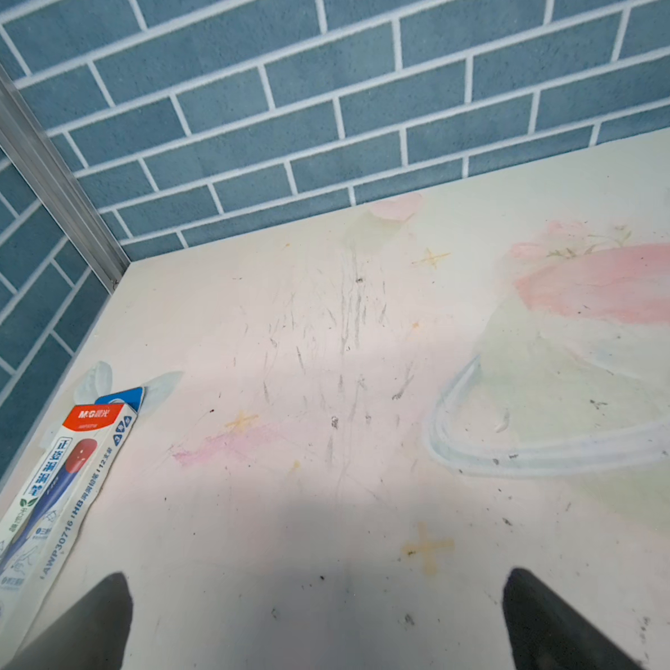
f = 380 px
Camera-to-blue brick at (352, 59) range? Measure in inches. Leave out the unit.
14.1
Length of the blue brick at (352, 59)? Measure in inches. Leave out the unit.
4.7
